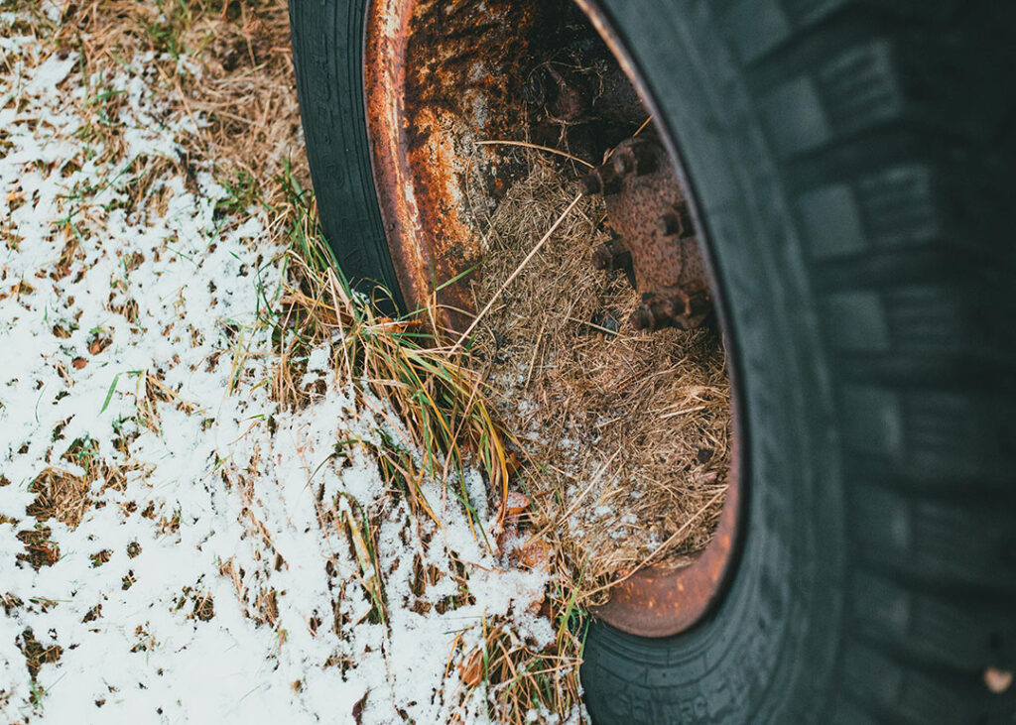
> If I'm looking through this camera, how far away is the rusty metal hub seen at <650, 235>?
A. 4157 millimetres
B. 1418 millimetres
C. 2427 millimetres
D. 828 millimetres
D. 828 millimetres
